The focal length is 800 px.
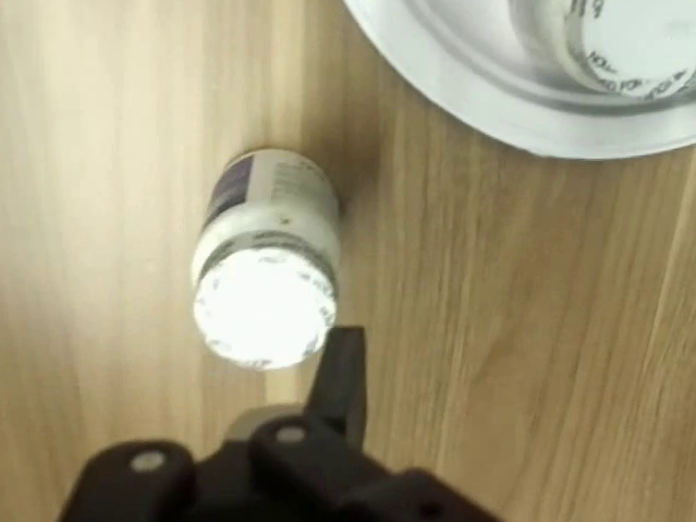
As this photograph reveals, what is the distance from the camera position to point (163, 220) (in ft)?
1.004

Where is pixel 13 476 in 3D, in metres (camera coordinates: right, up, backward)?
(-0.139, -0.090, -0.354)

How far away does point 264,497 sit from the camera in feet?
0.371

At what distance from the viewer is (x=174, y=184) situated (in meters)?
0.300

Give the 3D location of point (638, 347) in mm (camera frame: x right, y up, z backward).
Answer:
(127, -38, -340)

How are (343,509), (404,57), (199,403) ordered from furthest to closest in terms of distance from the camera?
(199,403)
(404,57)
(343,509)

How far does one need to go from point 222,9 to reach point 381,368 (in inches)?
6.15

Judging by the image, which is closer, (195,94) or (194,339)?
(195,94)

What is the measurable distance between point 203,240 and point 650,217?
7.05 inches

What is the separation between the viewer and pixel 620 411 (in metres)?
0.355

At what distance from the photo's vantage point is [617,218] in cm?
31.2

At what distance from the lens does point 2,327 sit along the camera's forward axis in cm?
32.3

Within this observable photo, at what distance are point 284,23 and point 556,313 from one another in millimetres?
160

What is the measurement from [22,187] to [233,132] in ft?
0.255

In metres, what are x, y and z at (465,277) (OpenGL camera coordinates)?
(0.048, -0.007, -0.321)

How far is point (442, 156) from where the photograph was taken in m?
0.299

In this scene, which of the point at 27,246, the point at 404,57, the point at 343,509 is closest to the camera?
the point at 343,509

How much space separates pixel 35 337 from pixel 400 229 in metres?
0.148

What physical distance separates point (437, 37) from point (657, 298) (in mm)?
152

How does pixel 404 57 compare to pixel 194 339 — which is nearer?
pixel 404 57

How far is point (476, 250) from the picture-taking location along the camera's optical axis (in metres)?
0.316

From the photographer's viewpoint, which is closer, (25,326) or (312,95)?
(312,95)

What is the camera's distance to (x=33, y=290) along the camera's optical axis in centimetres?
31.7
